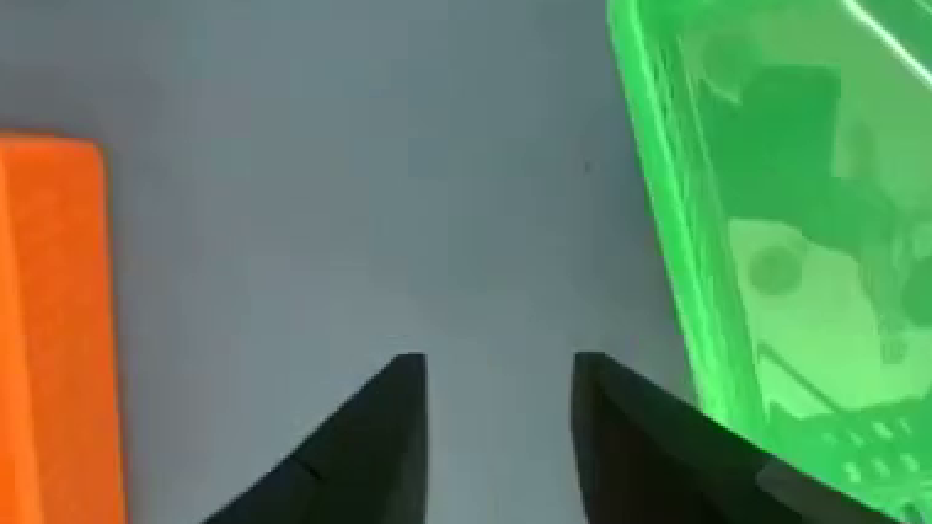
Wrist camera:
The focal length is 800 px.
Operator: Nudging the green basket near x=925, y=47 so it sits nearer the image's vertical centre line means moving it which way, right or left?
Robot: left
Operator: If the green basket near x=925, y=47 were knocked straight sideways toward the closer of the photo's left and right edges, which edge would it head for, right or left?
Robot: right
